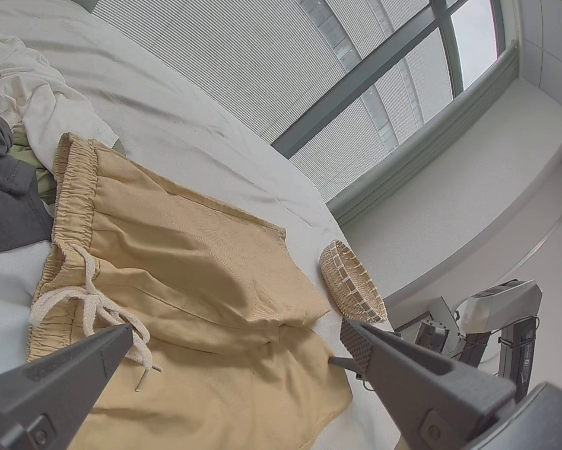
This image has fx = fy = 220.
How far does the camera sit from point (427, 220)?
1787 mm.
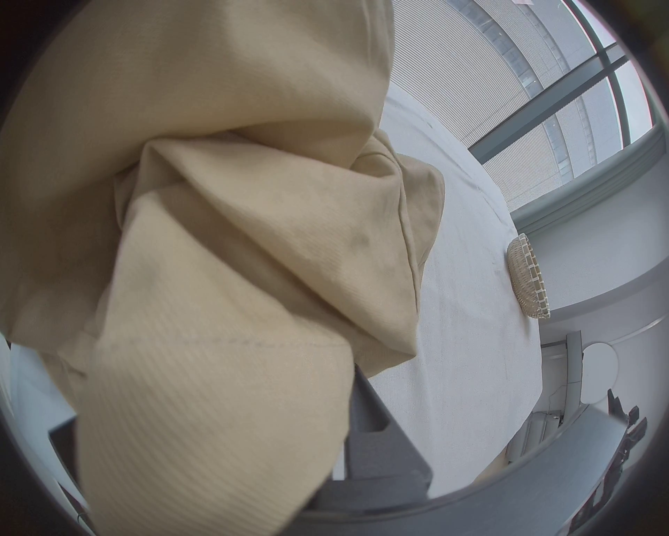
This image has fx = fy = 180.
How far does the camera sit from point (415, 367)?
146 mm.
